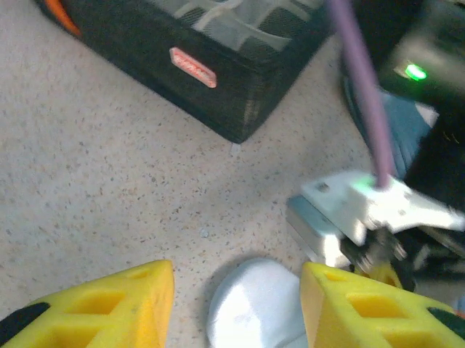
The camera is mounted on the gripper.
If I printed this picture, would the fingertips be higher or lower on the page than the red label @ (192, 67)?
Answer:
In the picture, the fingertips appear lower than the red label @ (192, 67).
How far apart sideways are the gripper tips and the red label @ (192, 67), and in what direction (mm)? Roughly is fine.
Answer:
37 mm to the left or so.
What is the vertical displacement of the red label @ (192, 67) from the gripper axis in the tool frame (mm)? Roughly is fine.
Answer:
45 mm up in the tool frame.
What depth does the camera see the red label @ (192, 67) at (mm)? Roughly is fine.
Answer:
Its depth is about 234 mm.
